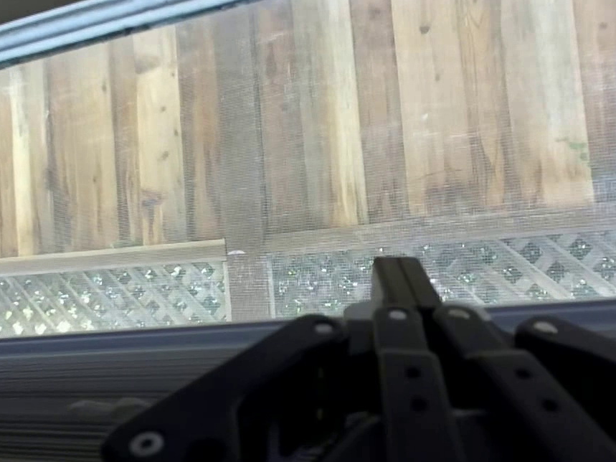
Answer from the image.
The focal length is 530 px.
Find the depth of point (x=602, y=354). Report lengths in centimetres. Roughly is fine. about 11 centimetres
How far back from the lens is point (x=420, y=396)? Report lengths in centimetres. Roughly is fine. about 9 centimetres
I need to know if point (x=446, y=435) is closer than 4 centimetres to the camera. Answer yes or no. no
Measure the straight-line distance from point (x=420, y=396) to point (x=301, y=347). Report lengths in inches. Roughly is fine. about 1 inch
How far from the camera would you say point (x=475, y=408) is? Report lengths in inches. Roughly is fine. about 4 inches
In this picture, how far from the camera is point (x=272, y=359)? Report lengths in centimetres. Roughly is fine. about 11 centimetres
